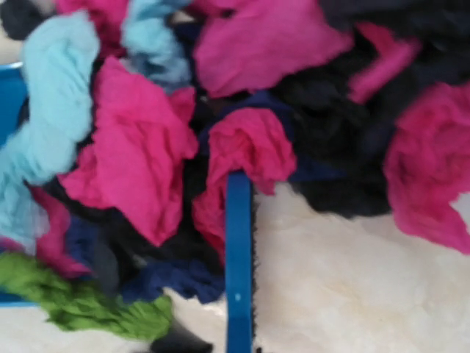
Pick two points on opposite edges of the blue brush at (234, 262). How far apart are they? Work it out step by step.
True size: about 1.1 cm
Endpoints: (225, 262), (252, 262)
Size in the image = 252 - 225 = 27 px
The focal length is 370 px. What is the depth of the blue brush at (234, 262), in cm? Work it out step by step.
Distance = focal length * true size / size in the image = 370 * 1.1 / 27 = 15.1 cm
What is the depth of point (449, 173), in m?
0.15
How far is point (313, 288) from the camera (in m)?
0.20
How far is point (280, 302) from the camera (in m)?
0.20
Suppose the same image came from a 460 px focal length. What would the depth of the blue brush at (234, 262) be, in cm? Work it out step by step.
Distance = focal length * true size / size in the image = 460 * 1.1 / 27 = 18.7 cm
